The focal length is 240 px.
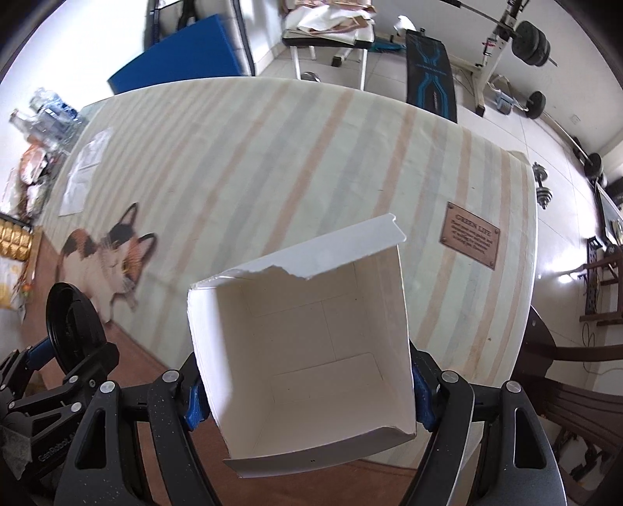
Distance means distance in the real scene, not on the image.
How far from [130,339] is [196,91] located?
1.289 feet

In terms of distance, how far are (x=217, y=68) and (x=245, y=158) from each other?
70.0 cm

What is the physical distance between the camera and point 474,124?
41.95 inches

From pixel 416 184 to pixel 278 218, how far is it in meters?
0.150

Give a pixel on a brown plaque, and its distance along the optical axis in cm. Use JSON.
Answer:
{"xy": [471, 241], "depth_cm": 21.4}

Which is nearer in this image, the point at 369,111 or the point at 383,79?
the point at 369,111

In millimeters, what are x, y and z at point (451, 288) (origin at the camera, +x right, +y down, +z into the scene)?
(139, 25, 207)

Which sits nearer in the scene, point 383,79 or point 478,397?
point 478,397

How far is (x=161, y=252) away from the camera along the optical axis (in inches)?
9.53

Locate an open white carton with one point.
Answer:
(308, 350)

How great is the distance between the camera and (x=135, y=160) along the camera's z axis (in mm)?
280

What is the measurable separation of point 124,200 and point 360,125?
1.115 ft

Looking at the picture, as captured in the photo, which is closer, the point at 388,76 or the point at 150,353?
the point at 150,353

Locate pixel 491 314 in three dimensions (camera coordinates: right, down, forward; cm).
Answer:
(19.0, 5.4, 19.6)

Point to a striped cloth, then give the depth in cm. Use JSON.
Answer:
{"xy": [296, 156], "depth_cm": 24.8}

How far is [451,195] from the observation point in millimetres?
225

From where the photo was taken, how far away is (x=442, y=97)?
34.67 inches

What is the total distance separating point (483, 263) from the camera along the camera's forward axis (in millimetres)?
208

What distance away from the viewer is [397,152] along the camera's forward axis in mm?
239

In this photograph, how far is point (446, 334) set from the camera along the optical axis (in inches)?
7.83
